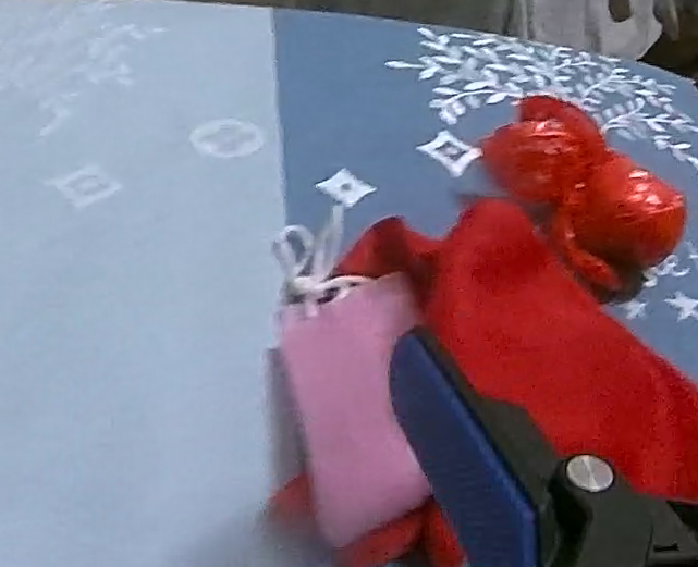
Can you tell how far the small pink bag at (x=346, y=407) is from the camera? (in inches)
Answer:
6.6 in
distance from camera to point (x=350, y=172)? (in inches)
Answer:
11.0 in
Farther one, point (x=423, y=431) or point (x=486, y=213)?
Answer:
Point (x=486, y=213)
